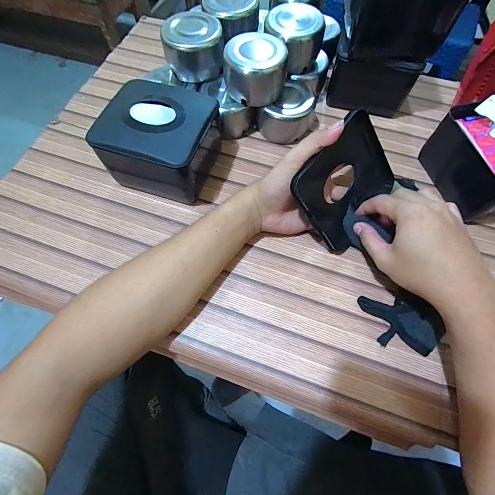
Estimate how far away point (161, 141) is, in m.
0.31
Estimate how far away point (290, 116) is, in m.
0.39
